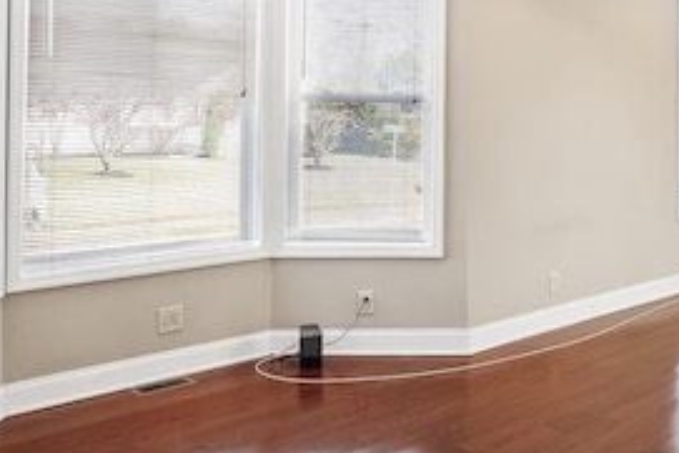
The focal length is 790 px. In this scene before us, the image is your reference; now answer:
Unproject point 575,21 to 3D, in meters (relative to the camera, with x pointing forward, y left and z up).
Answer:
(4.88, -1.53, 1.33)

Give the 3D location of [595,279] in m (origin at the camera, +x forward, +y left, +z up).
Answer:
(5.23, -1.73, -0.37)

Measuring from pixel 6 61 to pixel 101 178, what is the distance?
2.30ft

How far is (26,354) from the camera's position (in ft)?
13.7

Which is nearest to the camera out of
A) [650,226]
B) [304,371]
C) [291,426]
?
[291,426]

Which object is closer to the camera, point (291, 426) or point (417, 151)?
point (291, 426)

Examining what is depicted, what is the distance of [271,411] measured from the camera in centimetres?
396

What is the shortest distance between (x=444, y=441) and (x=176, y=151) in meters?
2.06

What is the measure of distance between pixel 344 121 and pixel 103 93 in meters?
1.24

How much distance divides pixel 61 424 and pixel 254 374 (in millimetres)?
912

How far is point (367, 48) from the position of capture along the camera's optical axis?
14.8ft

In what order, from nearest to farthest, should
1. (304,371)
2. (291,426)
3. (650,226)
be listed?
(291,426), (304,371), (650,226)

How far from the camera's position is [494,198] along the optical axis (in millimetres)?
4622

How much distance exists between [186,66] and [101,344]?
56.7 inches

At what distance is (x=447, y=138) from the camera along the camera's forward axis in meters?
4.47

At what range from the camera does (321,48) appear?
179 inches

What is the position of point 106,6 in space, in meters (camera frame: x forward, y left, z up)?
(4.13, 1.12, 1.10)

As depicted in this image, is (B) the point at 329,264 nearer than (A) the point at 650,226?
Yes

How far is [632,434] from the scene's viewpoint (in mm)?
3433

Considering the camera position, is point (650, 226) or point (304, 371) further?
point (650, 226)

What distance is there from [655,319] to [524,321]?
102 centimetres

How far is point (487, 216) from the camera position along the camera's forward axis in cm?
460

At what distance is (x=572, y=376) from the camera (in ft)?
13.7
